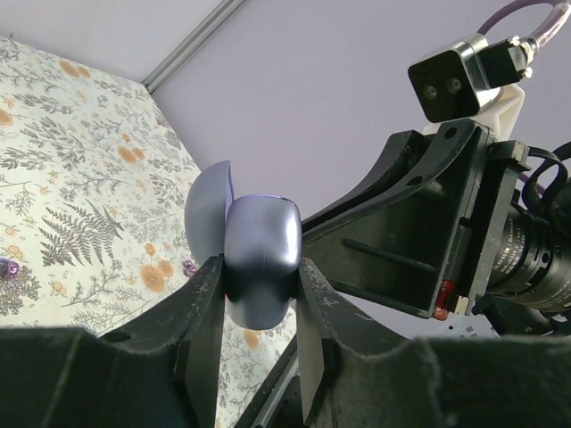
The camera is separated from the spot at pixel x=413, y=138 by 22.8 cm.
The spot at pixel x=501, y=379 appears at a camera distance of 3.2 cm.
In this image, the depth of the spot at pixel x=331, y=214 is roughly 20.3 cm.
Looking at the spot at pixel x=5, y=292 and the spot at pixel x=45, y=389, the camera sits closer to the spot at pixel x=45, y=389.
